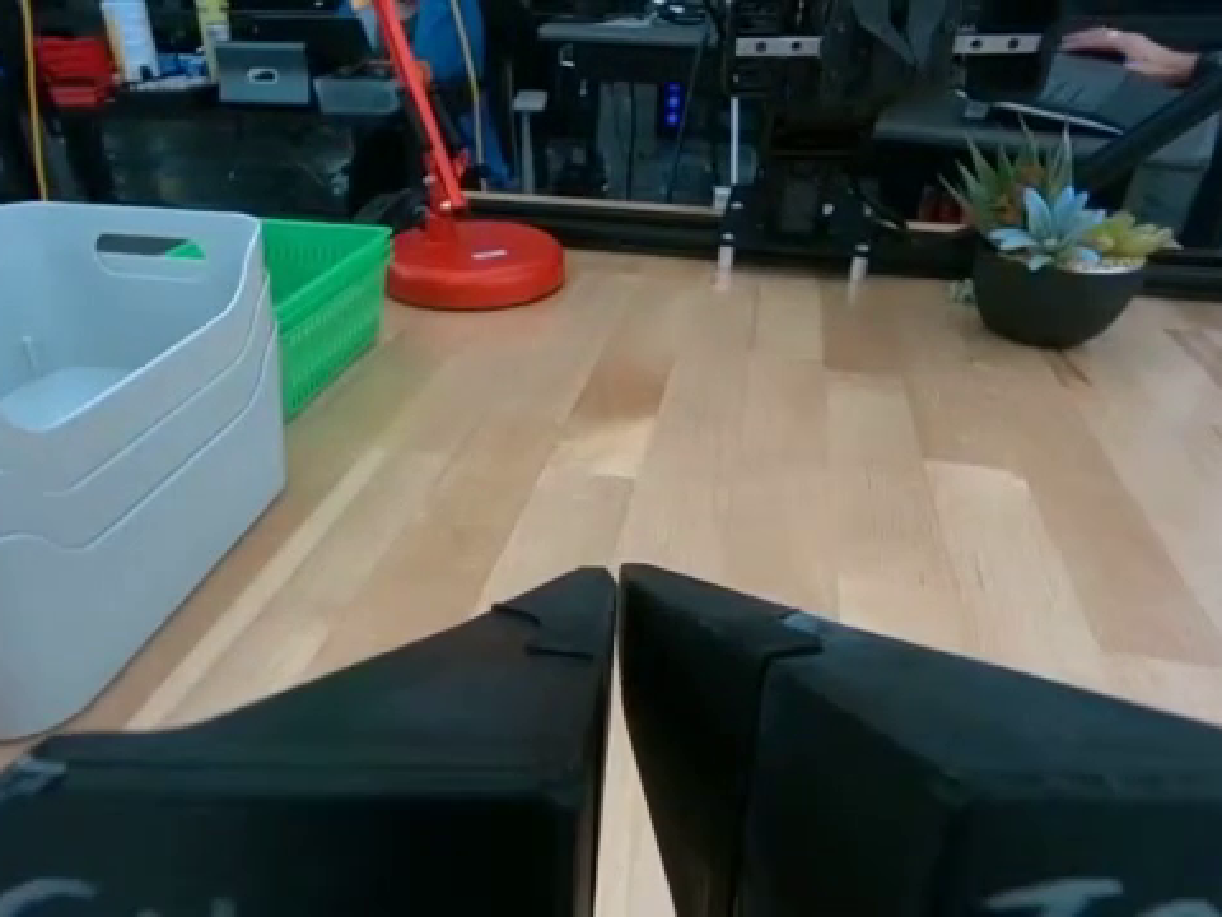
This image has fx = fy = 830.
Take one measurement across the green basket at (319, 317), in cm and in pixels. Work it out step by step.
Physical size ≈ 10.5 cm
Opposite edges: (325, 225), (325, 388)
Size in pixels = 388 - 225 = 163 px
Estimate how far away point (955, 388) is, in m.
0.524
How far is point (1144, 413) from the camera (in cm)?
50.0
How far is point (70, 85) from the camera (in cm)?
219.0
